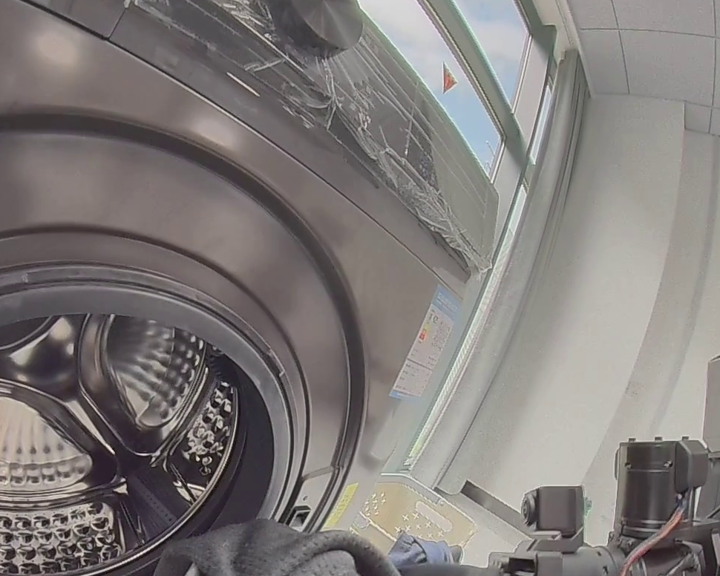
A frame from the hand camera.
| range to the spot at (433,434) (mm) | 2156 |
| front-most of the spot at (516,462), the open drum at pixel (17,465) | open drum at pixel (17,465) |
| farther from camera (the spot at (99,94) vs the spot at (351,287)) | spot at (351,287) |
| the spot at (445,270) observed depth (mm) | 352 |
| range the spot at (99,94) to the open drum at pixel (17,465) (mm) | 519 |
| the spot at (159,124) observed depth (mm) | 148 |
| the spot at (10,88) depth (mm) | 98 |
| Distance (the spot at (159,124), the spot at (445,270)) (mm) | 266 |
